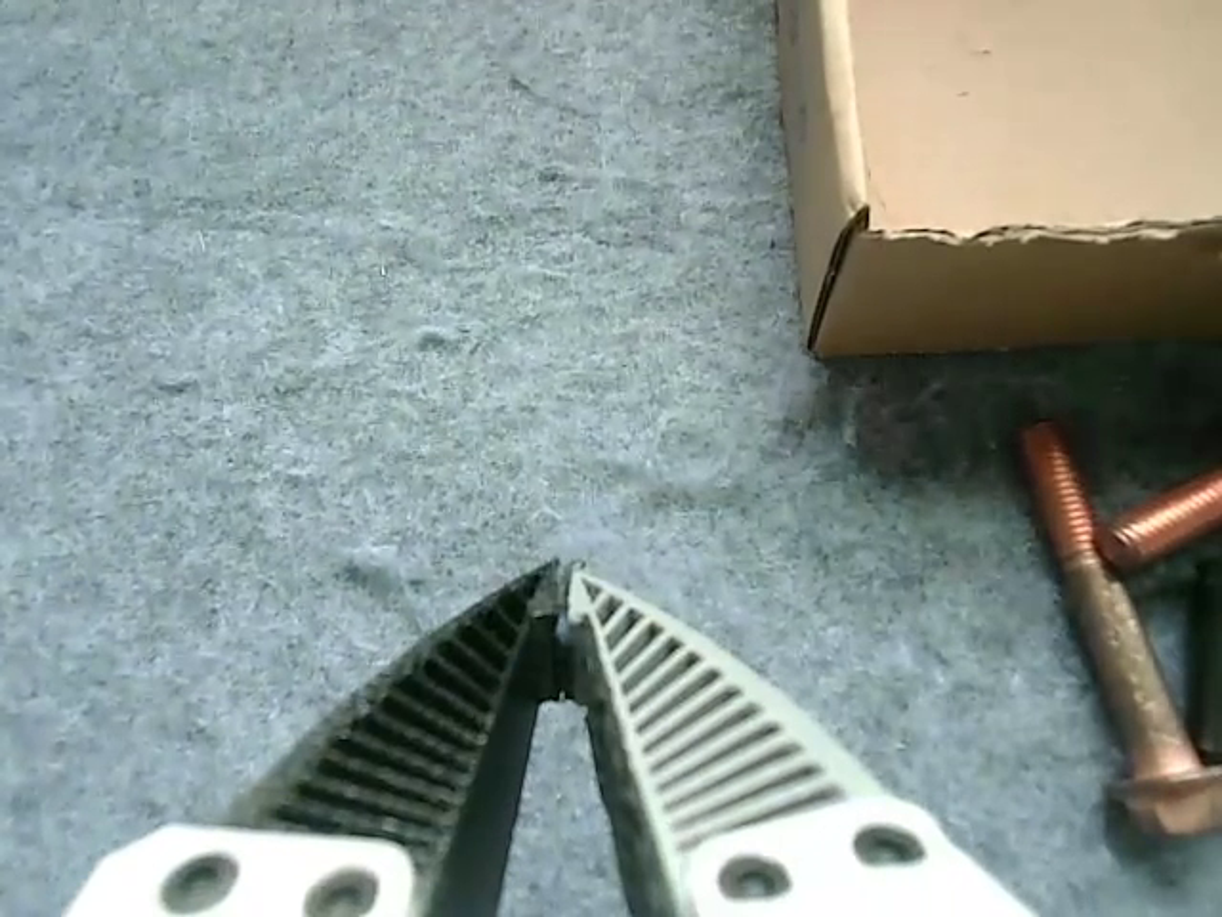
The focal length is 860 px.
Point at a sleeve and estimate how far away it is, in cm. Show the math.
Position in the image: (1209, 660)
Edge pixels: (1204, 560), (1204, 759)
Apparent span = 759 - 560 = 199 px
Actual span ~ 3.4 cm
Depth = focal length * actual span / apparent span = 860 * 3.4 / 199 = 14.7 cm
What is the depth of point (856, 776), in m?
0.086
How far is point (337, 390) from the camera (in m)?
0.190
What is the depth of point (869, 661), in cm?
16.1
